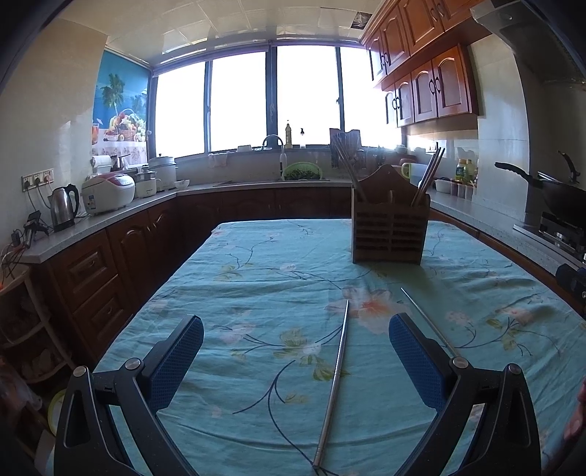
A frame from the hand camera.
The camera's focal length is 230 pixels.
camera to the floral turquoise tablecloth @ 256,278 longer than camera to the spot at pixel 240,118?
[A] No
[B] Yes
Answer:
[A]
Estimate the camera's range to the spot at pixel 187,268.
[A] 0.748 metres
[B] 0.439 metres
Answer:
[B]
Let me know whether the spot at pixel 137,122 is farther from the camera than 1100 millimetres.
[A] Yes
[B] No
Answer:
[A]
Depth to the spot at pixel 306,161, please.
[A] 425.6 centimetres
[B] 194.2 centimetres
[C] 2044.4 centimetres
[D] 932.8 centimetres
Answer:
[B]
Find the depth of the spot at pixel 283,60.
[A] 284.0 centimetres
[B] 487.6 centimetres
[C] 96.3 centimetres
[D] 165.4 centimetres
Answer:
[D]
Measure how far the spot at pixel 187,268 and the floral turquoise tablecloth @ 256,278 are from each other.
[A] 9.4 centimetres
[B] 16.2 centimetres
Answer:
[B]
